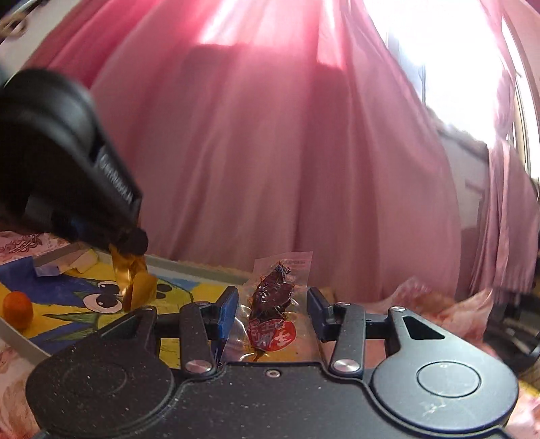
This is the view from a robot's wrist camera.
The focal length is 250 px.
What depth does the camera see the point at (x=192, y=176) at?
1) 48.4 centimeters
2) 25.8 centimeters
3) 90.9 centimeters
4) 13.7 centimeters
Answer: 1)
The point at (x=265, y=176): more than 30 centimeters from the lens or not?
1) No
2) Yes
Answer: 2)
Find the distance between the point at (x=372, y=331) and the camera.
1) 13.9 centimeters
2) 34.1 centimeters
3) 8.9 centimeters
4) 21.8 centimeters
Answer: 3)
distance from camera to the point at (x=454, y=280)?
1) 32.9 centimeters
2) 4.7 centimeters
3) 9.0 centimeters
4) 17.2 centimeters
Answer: 1)
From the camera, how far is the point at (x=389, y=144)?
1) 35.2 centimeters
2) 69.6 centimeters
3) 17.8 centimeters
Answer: 1)
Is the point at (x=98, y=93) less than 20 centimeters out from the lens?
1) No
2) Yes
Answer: 1)
